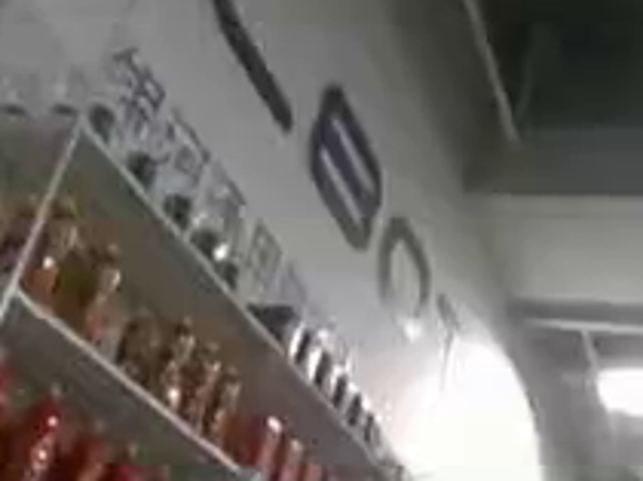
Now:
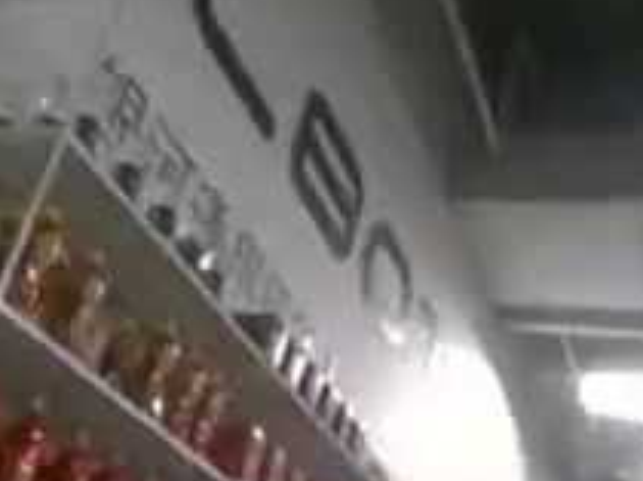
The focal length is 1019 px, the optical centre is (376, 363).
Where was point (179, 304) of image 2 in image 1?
[195, 295]
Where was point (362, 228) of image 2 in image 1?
[380, 222]
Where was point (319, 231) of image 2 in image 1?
[337, 224]
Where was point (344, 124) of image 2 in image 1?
[361, 117]
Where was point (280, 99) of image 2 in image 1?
[297, 92]
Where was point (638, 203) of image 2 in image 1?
out of view
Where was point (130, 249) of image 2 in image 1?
[146, 239]
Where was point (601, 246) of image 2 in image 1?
[621, 242]
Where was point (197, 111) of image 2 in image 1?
[214, 104]
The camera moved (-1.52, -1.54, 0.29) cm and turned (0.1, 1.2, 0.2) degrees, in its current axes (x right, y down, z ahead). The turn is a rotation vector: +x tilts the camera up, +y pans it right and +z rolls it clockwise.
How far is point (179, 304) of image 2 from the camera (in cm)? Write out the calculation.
Match in image 1: (195, 295)
Lens distortion: small
With the camera's turn undone = (195, 295) rotated by (-0.1, -1.2, -0.2) degrees = (173, 297)
Parallax in y = 297 - 304 = -7 px, too small to triangulate
Estimated depth ~ 228.2 cm
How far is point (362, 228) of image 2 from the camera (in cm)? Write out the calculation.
Match in image 1: (380, 222)
Lens distortion: small
With the camera's turn undone = (380, 222) rotated by (-0.1, -1.2, -0.2) degrees = (358, 224)
Parallax in x = 358 - 362 = -4 px, too small to triangulate
Estimated depth ~ 412.8 cm
